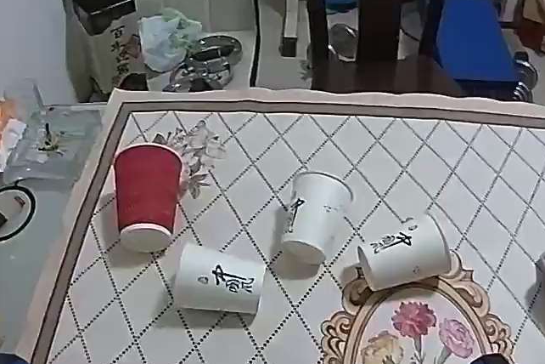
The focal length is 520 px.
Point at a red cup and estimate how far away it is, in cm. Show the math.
Pixel: (146, 167)
Edge pixels: (148, 143), (148, 252)
Size in the image = 252 - 143 = 109 px
Actual size ≈ 12.8 cm
Distance from the camera = focal length · actual size / size in the image = 520 · 12.8 / 109 = 61.1 cm
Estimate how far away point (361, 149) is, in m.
0.697
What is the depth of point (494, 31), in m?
1.686
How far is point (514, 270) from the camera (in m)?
0.558
